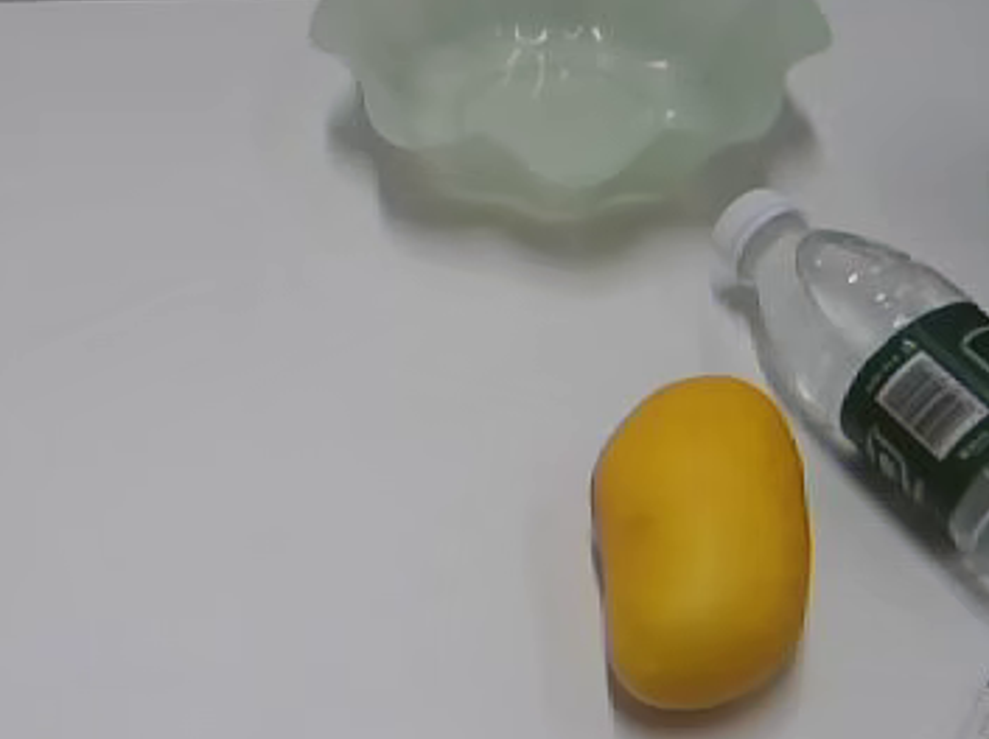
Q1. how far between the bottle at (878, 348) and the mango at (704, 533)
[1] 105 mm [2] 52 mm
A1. [1]

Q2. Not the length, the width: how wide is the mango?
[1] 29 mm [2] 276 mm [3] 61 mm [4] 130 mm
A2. [3]

